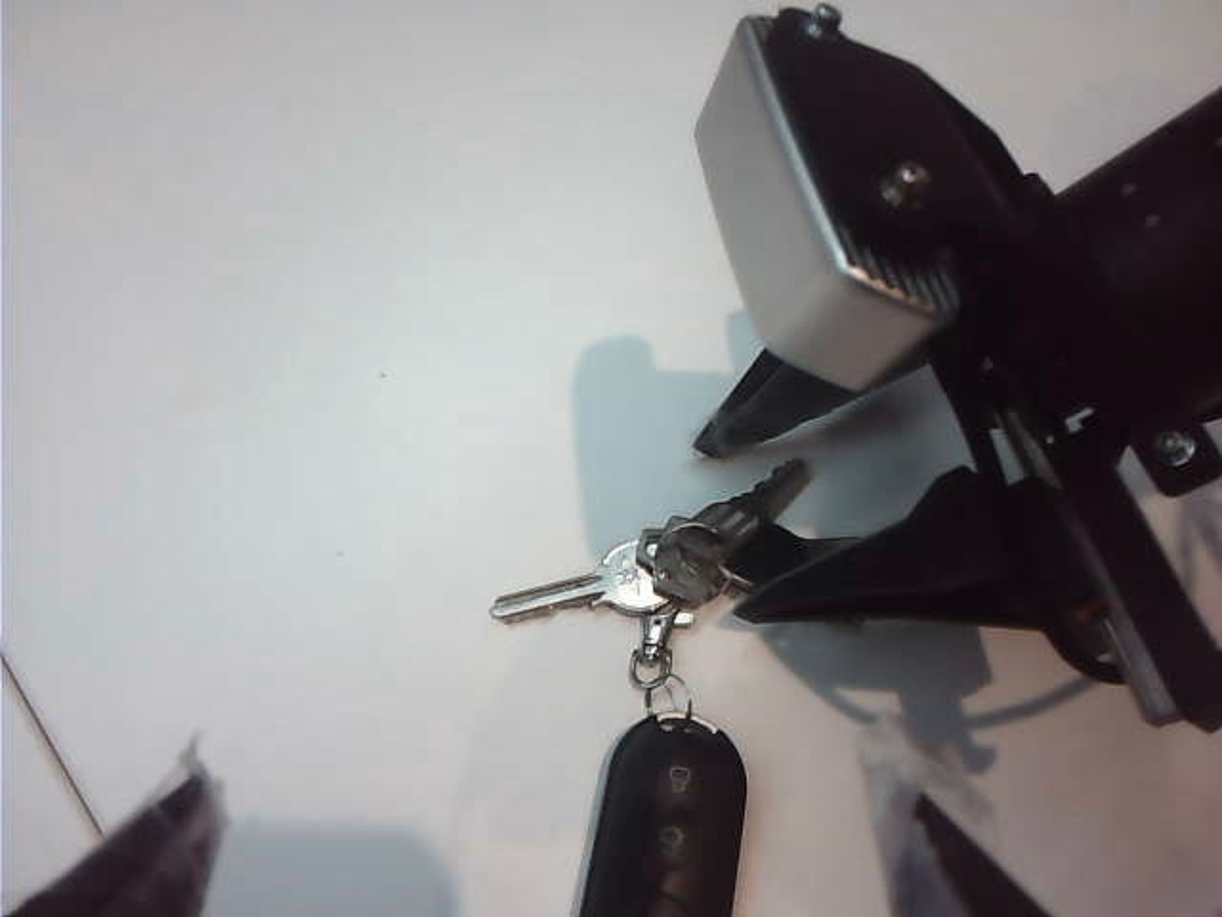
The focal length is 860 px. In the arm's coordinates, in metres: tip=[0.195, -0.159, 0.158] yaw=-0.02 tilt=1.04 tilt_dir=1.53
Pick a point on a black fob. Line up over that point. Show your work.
Black fob: at (659, 831)
Spot straight below the gripper: (559, 898)
Gap right in the picture ≈ 0.023 m
Gap up in the picture ≈ 0.013 m
Picture right, in the arm's axes = (cos(yaw), sin(yaw)) = (cos(-0.02), sin(-0.02)) = (1.000, -0.020)
Picture up, in the arm's axes = (-sin(yaw), cos(yaw)) = (0.020, 1.000)
Move = gap right × picture right + gap up × picture up = 0.023 × (1.000, -0.020) + 0.013 × (0.020, 1.000) = (0.023, 0.013) m
Target = tip + move = (0.195, -0.159) + (0.023, 0.013) = (0.218, -0.146) m
Distance to move = √(0.023² + 0.013²) = 0.026 m
Lined up before moving (within 0.02 m)? 0.026 ≥ 0.02, so no
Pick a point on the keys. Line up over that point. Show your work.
Keys: at (659, 562)
Spot straight below the gripper: (559, 898)
Gap right in the picture ≈ 0.022 m
Gap up in the picture ≈ 0.083 m
Picture right, in the arm's axes = (cos(yaw), sin(yaw)) = (cos(-0.02), sin(-0.02)) = (1.000, -0.020)
Picture up, in the arm's axes = (-sin(yaw), cos(yaw)) = (0.020, 1.000)
Move = gap right × picture right + gap up × picture up = 0.022 × (1.000, -0.020) + 0.083 × (0.020, 1.000) = (0.024, 0.083) m
Target = tip + move = (0.195, -0.159) + (0.024, 0.083) = (0.219, -0.076) m
Distance to move = √(0.024² + 0.083²) = 0.086 m
Lined up before moving (within 0.02 m)? 0.086 ≥ 0.02, so no
